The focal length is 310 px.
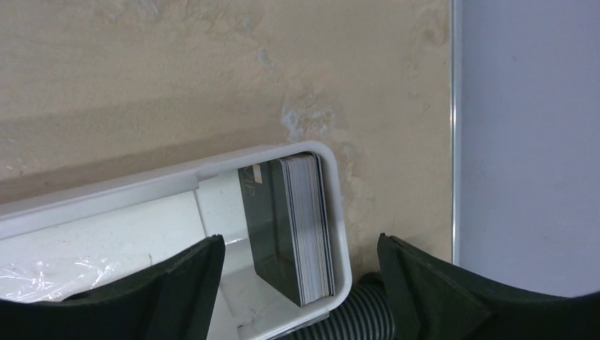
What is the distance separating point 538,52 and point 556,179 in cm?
10.6

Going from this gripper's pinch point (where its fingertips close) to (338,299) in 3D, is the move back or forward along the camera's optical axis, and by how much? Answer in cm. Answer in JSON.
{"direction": "forward", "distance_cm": 3.1}

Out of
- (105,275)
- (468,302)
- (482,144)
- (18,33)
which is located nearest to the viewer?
(468,302)

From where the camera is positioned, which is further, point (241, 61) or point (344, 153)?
point (344, 153)

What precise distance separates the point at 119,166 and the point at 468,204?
1.082 feet

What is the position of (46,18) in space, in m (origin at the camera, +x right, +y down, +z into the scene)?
(-0.125, -0.075, 0.147)

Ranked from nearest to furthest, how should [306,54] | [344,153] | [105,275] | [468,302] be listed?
[468,302]
[105,275]
[306,54]
[344,153]

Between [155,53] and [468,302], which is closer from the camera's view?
[468,302]

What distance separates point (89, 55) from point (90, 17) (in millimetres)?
19

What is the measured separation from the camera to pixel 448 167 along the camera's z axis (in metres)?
0.285

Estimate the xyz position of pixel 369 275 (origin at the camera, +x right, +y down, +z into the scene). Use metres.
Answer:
(0.051, 0.081, 0.245)

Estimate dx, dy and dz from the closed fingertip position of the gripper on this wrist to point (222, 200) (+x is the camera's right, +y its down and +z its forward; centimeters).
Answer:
(-5.1, -1.9, 5.0)

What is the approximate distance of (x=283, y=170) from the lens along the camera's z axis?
155 millimetres

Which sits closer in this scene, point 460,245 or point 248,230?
point 248,230

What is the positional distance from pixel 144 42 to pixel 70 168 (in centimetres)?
7.8

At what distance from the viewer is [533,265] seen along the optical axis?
0.935 feet

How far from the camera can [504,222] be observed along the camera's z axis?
304mm

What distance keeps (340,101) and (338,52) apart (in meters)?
0.034

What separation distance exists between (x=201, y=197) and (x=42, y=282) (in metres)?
0.091

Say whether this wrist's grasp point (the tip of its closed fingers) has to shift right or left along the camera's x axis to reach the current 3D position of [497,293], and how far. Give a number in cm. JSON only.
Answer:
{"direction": "right", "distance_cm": 4.6}

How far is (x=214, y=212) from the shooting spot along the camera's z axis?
0.196 metres

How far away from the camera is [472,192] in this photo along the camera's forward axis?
1.080ft

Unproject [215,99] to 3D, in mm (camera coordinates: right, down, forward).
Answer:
(-55, -45, 187)

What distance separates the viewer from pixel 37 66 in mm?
149

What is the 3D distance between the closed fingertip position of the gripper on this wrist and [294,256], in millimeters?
22

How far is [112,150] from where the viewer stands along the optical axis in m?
0.168

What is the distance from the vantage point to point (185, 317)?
0.100 metres
